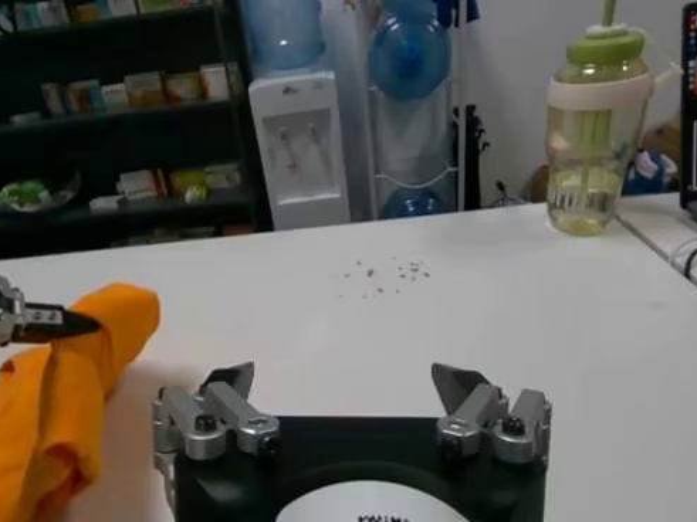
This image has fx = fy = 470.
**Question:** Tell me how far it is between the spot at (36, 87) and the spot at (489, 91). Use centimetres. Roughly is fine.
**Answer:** I get 186 cm.

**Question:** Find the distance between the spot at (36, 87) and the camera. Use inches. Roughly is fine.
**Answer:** The spot at (36, 87) sits about 74 in away.

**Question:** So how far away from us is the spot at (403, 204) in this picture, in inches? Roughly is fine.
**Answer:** About 74 in from the camera.

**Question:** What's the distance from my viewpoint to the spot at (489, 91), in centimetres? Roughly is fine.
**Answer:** About 193 cm.

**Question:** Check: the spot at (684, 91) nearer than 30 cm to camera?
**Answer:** No

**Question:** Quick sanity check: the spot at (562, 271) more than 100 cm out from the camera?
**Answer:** No

